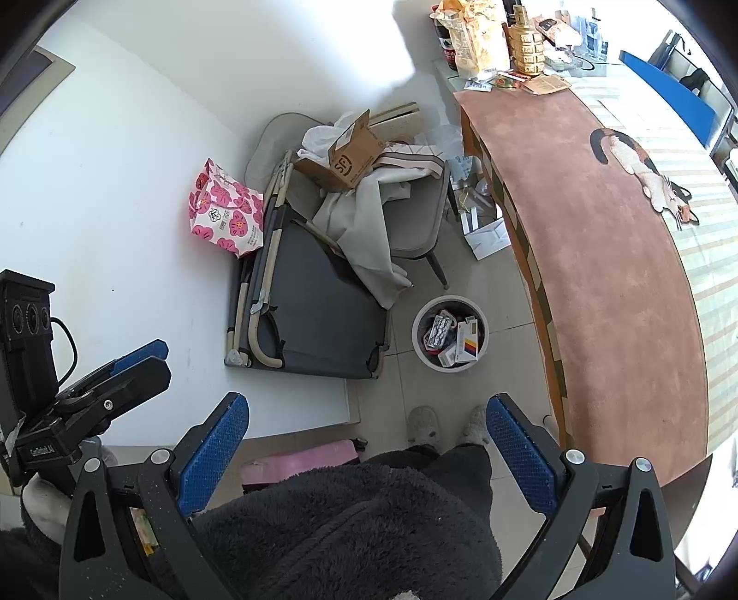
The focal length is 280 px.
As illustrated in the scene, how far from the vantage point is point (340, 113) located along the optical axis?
796 millimetres

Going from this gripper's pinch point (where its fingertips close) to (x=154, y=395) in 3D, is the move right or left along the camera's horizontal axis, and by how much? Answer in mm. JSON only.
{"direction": "left", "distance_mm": 105}

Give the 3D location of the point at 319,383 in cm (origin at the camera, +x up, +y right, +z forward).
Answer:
(-25.3, -16.3, 98.7)

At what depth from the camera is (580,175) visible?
1.201 ft

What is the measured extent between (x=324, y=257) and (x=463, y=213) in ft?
2.173

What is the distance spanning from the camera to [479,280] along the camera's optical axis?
1.108m

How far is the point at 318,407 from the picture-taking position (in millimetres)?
938

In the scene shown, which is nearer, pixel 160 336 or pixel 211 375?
pixel 160 336

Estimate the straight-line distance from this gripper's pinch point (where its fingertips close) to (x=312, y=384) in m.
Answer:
0.865

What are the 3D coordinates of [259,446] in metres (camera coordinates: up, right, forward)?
(-0.483, -0.383, 0.899)

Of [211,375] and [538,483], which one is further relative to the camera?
[211,375]

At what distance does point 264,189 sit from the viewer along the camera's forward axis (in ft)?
2.409

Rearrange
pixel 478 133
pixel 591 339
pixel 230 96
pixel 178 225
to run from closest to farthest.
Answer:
pixel 591 339
pixel 478 133
pixel 178 225
pixel 230 96

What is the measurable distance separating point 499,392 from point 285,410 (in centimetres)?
77.0

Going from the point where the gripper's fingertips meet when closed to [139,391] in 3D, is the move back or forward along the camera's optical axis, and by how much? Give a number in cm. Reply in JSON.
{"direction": "back", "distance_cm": 3.0}

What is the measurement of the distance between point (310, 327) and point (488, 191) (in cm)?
92.8

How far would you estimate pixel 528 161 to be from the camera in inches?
16.37

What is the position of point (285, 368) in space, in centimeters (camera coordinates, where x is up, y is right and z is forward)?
(-14.3, -20.3, 69.6)

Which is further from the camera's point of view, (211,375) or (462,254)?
(462,254)

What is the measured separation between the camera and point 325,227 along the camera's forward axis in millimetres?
854

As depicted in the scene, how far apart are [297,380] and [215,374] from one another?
32.2 cm

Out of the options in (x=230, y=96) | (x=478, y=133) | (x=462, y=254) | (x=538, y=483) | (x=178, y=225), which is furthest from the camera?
(x=462, y=254)

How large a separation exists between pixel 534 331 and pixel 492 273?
295 millimetres

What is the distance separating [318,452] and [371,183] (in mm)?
849

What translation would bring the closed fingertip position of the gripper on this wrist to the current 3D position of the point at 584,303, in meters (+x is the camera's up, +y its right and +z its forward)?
(0.050, 0.329, 0.207)

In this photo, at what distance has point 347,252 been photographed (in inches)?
33.94

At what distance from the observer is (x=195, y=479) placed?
0.061 meters
